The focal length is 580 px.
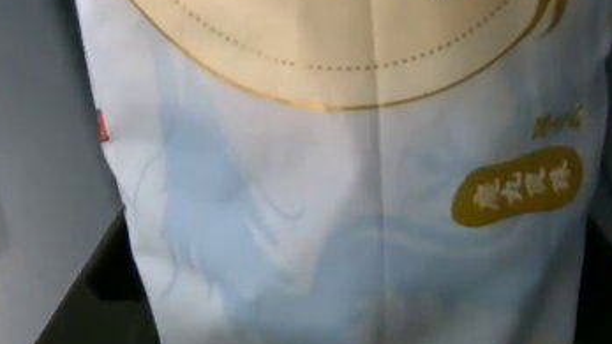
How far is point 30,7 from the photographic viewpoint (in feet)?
0.64

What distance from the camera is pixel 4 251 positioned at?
18.7 centimetres

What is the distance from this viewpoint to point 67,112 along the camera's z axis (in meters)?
0.20

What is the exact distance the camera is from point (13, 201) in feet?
0.62

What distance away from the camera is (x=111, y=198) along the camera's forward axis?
198mm

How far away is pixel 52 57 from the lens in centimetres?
19.5
